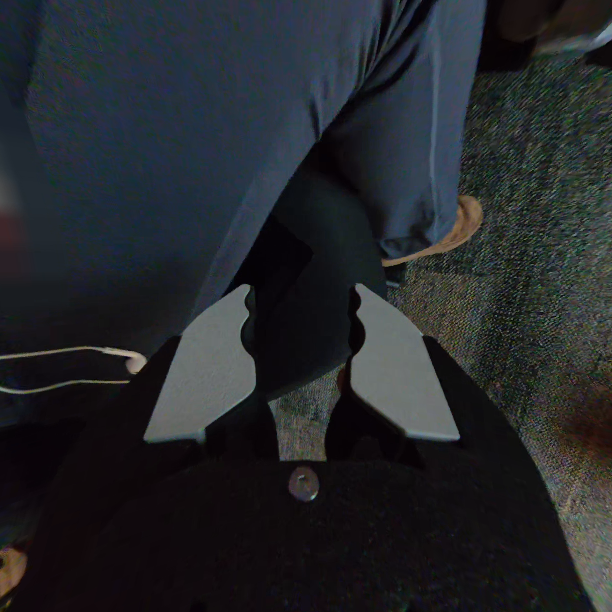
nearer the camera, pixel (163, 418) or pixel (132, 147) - pixel (163, 418)
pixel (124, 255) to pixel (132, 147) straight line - 0.067m
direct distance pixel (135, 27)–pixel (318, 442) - 0.917m
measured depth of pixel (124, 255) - 0.168m
